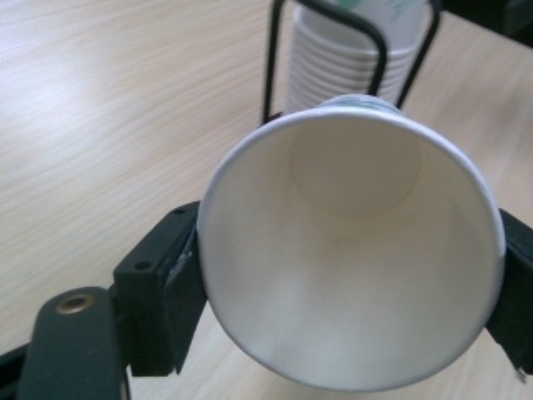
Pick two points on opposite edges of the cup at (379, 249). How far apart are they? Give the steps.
Real span ≈ 6.4 cm
Endpoints: (200, 249), (503, 249)
Span in the image = 503 - 200 = 303 px
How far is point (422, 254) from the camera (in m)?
0.10
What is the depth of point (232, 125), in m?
0.30
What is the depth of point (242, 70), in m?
0.35
